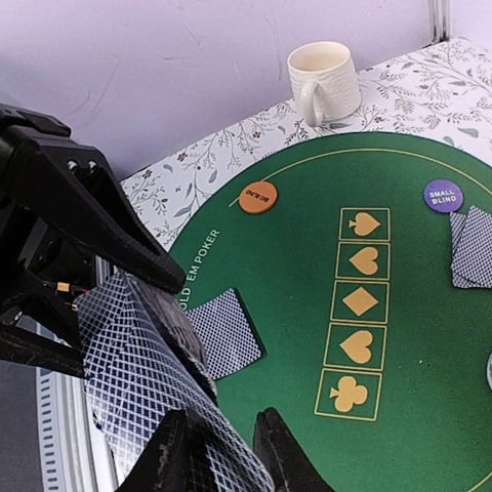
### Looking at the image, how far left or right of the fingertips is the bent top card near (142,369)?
Left 1.0 inches

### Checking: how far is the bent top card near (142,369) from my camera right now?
4.5 inches

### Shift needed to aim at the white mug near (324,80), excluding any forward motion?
Right 5.6 inches, up 4.2 inches

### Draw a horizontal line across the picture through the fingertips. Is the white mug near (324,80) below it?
No

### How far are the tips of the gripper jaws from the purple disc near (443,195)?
14.3 inches

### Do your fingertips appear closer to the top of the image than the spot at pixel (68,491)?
Yes

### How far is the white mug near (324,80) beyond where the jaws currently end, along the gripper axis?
15.7 inches

